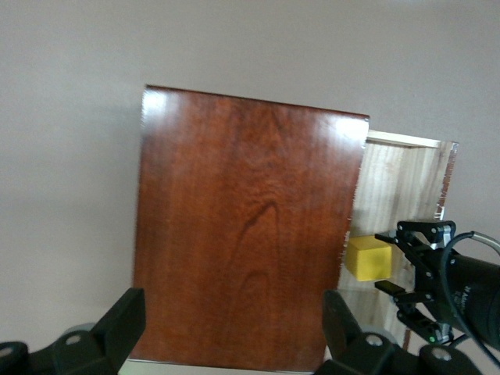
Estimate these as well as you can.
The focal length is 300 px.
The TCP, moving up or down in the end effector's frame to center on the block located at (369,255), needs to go 5.1 cm down.
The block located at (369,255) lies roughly 31.0 cm from the fingertips.
